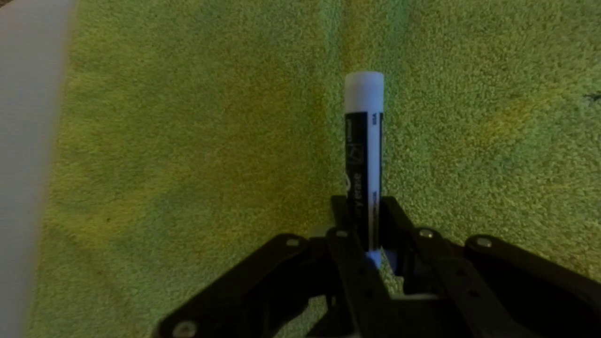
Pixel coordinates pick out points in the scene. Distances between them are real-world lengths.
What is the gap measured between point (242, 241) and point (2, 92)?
0.694 ft

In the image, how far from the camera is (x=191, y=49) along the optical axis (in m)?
0.213

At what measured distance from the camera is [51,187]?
0.233 metres

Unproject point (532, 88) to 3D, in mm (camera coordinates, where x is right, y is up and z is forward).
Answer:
(114, 41, 171)

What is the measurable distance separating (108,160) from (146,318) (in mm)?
102

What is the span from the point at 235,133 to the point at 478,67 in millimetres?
136

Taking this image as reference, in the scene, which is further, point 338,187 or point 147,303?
point 147,303

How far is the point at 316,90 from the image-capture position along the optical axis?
0.641ft

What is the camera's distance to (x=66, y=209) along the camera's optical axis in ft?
0.749

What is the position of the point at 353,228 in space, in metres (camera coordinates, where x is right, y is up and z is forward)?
(0.019, -0.022, 0.130)

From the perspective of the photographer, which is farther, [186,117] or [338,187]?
[186,117]

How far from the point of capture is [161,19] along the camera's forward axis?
0.219 metres

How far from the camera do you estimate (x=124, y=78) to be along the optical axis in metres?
0.223

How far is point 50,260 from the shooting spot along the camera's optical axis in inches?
8.99

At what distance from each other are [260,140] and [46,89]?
0.533 ft

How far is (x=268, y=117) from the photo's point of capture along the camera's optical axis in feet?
0.658

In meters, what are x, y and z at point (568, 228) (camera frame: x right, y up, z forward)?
(0.127, -0.027, 0.165)

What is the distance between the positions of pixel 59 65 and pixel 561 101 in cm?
30.4

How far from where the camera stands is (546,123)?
6.62 inches

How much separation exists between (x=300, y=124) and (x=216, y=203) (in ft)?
0.225

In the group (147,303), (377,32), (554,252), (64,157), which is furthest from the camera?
(64,157)

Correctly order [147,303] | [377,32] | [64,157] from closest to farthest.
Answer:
[377,32]
[147,303]
[64,157]

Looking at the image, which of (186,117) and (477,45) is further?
(186,117)
